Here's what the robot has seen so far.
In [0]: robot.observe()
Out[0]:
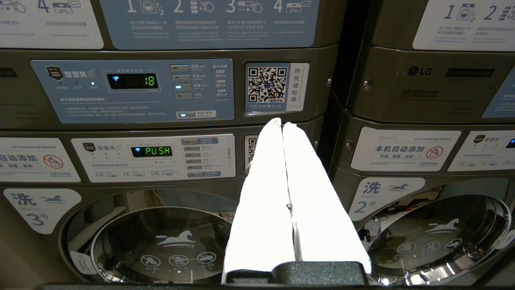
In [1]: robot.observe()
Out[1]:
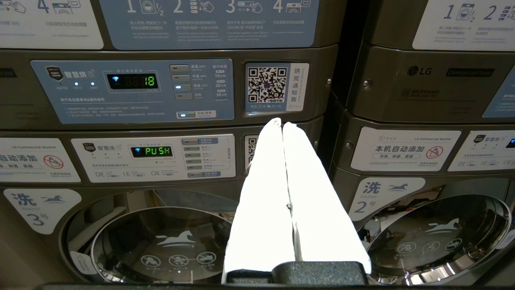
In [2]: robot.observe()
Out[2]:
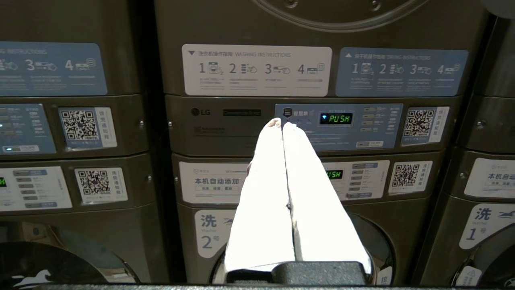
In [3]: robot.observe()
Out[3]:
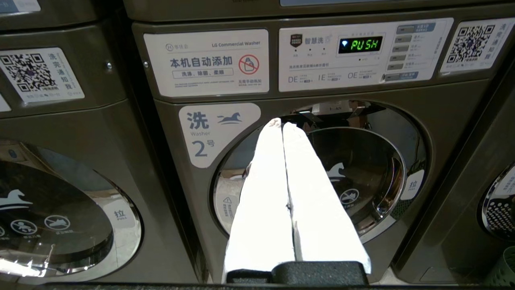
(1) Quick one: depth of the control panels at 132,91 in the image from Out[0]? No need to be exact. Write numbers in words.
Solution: Thirty-nine centimetres
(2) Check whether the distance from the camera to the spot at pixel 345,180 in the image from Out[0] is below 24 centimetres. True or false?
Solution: False
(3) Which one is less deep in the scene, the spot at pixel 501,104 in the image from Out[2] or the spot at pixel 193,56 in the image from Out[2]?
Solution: The spot at pixel 193,56 in the image from Out[2]
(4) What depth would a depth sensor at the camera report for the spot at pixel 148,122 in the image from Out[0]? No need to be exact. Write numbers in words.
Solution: Forty-three centimetres
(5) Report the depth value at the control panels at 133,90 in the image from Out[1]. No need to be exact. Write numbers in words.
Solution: Thirty-nine centimetres
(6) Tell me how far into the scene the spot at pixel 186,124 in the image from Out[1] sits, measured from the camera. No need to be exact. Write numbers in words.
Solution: Forty-four centimetres
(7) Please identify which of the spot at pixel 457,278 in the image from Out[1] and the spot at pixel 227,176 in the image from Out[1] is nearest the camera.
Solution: The spot at pixel 227,176 in the image from Out[1]
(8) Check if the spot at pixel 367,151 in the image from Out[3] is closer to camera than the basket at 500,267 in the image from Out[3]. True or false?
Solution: True
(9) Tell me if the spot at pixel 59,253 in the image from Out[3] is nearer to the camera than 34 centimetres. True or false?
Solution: False
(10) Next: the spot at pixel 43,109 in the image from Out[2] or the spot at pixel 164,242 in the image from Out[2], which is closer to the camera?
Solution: The spot at pixel 43,109 in the image from Out[2]
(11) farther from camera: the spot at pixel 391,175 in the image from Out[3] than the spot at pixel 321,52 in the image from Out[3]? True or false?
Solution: True
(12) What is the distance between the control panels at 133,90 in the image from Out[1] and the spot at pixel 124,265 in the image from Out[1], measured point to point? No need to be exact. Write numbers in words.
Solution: Fifty-four centimetres
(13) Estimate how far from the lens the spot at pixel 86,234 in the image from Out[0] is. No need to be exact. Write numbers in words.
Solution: Sixty-one centimetres
